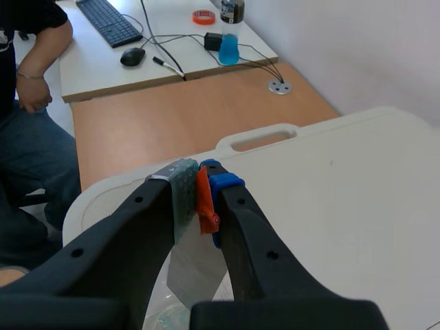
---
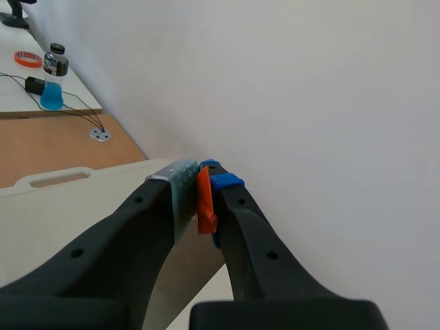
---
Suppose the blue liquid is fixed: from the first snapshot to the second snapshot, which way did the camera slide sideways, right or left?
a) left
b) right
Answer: b)
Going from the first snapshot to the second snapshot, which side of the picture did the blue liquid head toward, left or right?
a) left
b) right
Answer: a)
